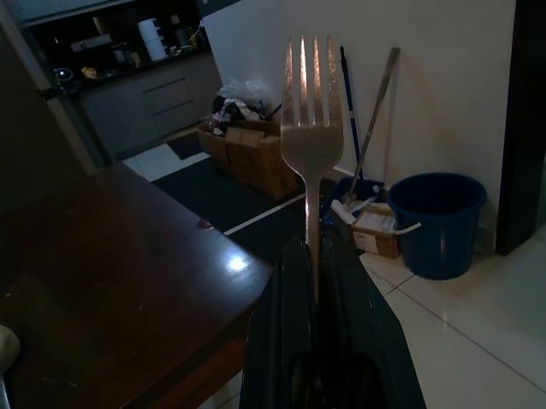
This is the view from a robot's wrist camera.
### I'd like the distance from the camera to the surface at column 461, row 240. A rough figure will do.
The surface at column 461, row 240 sits about 39 inches away.

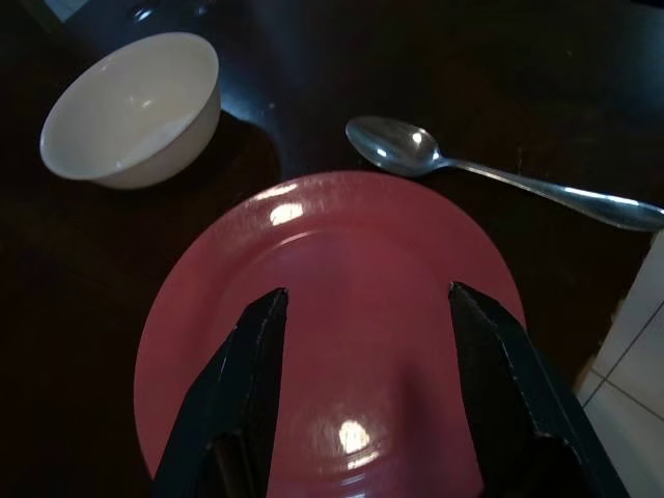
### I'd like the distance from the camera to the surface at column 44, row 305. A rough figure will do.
The surface at column 44, row 305 sits about 12 inches away.

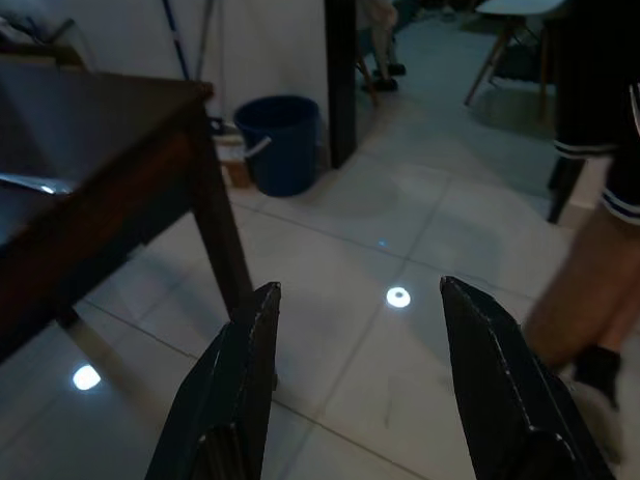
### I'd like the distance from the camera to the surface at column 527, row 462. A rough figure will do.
The surface at column 527, row 462 sits about 3 inches away.

